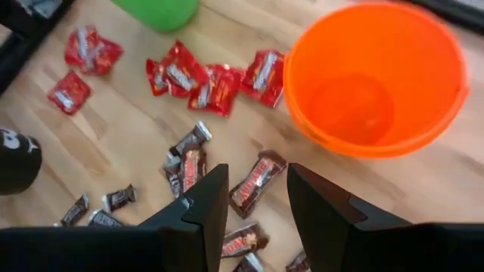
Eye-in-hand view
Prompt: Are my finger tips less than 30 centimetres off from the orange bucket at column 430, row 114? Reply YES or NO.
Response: YES

